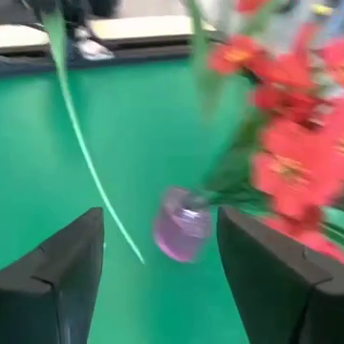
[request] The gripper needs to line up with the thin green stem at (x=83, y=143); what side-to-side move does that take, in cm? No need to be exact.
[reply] The lateral offset of the thin green stem at (x=83, y=143) from the gripper fingertips is 8 cm to the left.
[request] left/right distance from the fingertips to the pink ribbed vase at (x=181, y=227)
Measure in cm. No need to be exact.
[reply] The off-center distance of the pink ribbed vase at (x=181, y=227) from the gripper centerline is 4 cm to the right.
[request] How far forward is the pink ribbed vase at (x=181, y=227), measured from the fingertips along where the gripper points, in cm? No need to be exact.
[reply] The approach depth from the fingertips to the pink ribbed vase at (x=181, y=227) is about 19 cm.
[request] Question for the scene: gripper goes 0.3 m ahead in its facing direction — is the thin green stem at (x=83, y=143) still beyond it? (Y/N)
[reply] Y.
